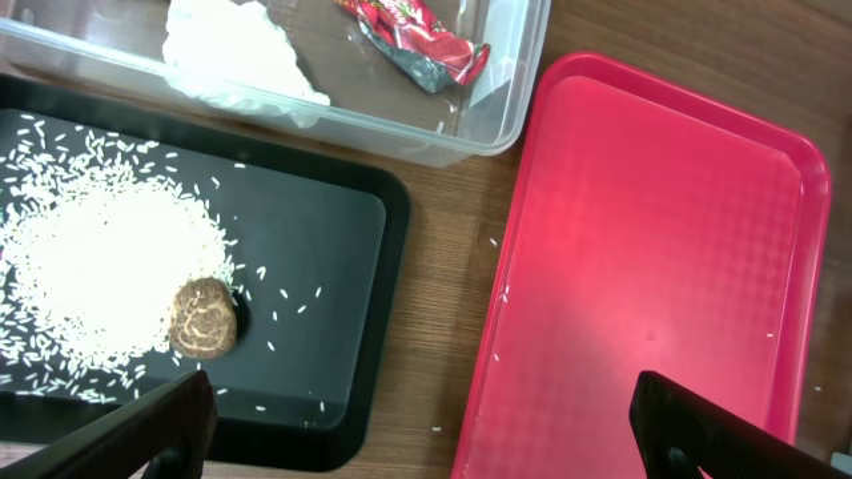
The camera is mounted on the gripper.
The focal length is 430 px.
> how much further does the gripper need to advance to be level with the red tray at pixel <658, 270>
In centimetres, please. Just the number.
24
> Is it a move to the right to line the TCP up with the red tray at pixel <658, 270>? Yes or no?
Yes
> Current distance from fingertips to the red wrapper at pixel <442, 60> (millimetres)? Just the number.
246
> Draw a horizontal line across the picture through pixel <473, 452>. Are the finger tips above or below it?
Above
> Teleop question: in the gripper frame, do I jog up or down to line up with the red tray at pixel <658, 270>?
down
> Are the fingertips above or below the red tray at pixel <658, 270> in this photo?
Below
